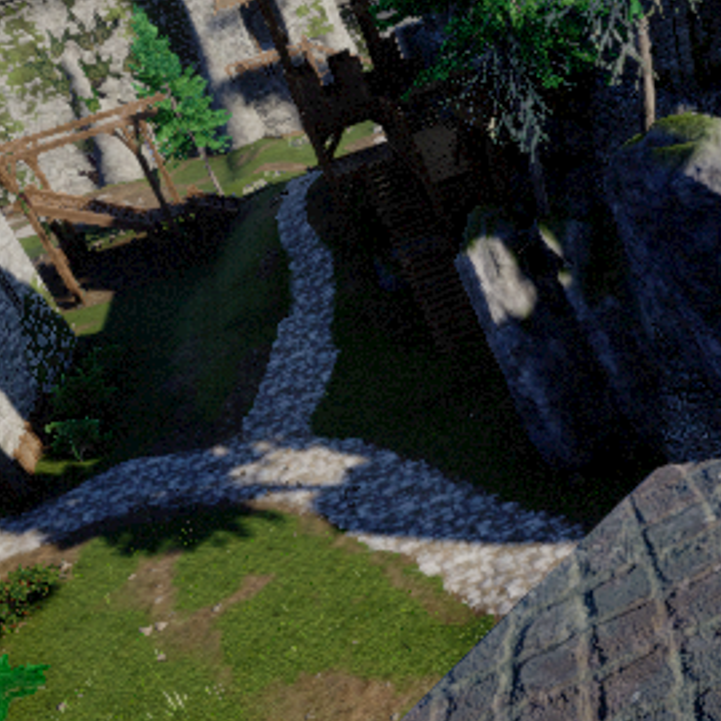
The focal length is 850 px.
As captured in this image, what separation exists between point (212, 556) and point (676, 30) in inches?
682

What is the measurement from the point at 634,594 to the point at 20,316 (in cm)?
3962

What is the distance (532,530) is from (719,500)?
18.8 metres

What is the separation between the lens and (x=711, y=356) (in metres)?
15.3

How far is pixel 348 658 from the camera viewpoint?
18.6 m

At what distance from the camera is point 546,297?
69.3ft

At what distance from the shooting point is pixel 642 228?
15.2 meters

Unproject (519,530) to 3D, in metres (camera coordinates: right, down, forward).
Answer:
(3.94, 4.17, 20.16)

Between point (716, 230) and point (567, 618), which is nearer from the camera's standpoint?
point (567, 618)

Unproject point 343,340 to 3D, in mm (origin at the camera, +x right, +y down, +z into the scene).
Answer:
(-361, -572, 32244)

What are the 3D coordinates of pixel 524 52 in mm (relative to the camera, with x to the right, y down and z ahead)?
(3452, -6123, 17664)

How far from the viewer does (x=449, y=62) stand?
58.4ft

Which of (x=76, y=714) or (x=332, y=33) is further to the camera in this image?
(x=332, y=33)

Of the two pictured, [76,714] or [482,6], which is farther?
[76,714]

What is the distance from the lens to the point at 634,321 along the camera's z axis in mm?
20068

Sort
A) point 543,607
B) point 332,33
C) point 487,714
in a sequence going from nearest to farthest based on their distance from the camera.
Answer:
1. point 487,714
2. point 543,607
3. point 332,33

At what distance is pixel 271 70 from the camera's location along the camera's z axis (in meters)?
71.0

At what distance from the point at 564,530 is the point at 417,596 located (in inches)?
149

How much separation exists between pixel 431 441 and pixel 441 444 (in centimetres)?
44

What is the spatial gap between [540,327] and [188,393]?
16.7m

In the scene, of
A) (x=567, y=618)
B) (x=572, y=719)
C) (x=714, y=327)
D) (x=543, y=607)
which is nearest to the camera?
(x=572, y=719)

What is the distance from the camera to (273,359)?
33.0 metres

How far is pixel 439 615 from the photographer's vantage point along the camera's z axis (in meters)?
18.6
